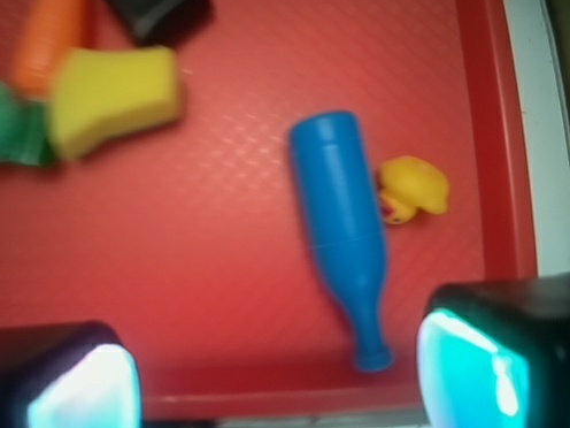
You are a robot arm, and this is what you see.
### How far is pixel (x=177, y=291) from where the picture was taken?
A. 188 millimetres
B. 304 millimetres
A.

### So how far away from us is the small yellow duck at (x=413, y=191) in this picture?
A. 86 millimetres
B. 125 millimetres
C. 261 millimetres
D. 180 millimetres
D.

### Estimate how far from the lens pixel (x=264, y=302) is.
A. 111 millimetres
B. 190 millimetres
B.

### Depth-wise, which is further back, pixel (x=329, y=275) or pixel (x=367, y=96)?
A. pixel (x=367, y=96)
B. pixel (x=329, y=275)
A.

